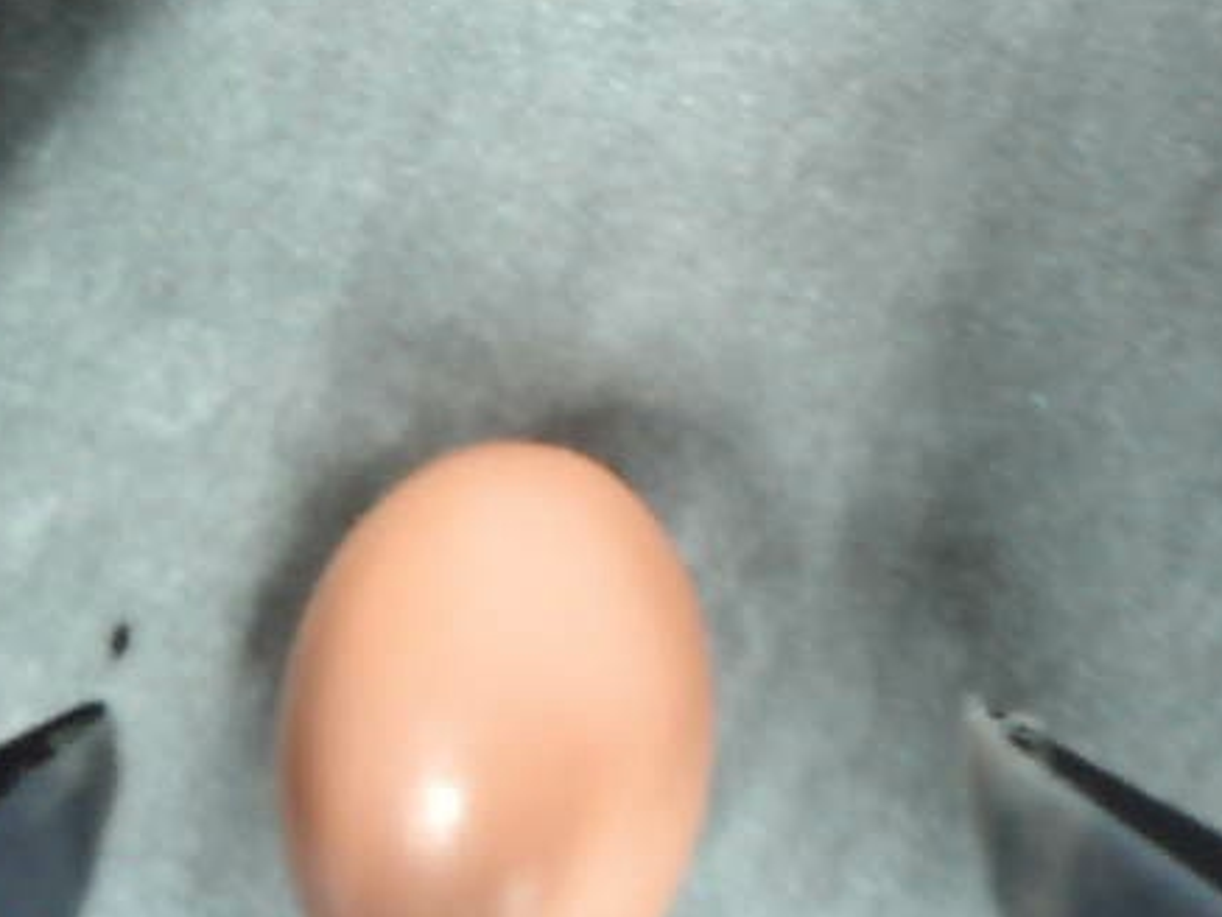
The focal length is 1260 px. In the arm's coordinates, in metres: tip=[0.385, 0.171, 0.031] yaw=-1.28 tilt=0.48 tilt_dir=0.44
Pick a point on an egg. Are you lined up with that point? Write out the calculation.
Egg: pixel (496, 745)
Spot straight below the gripper: (563, 736)
Offset right in the image ≈ -0.005 m
Offset up in the image ≈ 0.001 m
Image right, in the arm's axes = (cos(yaw), sin(yaw)) = (cos(-1.28), sin(-1.28)) = (0.287, -0.958)
Image up, in the arm's axes = (-sin(yaw), cos(yaw)) = (0.958, 0.287)
Move = offset right × image right + offset up × image up = -0.005 × (0.287, -0.958) + 0.001 × (0.958, 0.287) = (0.000, 0.005) m
Goal = tip + move = (0.385, 0.171) + (0.000, 0.005) = (0.385, 0.176) m
Distance to move = √(0.000² + 0.005²) = 0.005 m
Lined up (within 0.02 m)? 0.005 < 0.02, so yes
